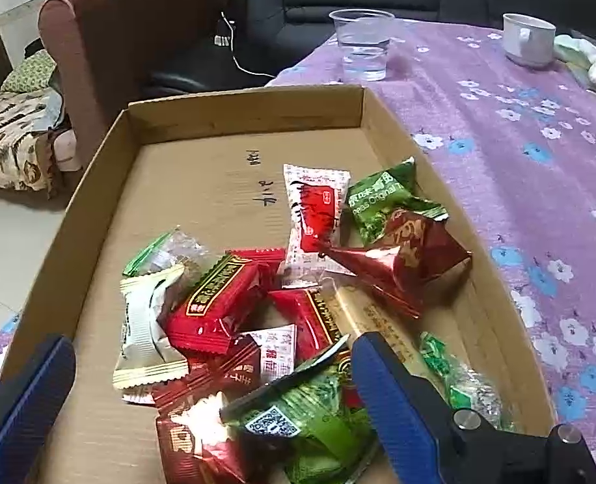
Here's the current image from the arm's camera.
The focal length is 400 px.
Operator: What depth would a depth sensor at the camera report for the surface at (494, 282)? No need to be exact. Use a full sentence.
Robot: The surface at (494, 282) sits 0.16 m from the camera.
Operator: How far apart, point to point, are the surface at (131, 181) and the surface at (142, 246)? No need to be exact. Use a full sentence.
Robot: The segment joining the surface at (131, 181) and the surface at (142, 246) has a length of 0.08 m.
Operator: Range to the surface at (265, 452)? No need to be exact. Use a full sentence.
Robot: In this image, the depth of the surface at (265, 452) is roughly 0.13 m.
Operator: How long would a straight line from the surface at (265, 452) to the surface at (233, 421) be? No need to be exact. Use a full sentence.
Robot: distance from the surface at (265, 452) to the surface at (233, 421) is roughly 0.02 m
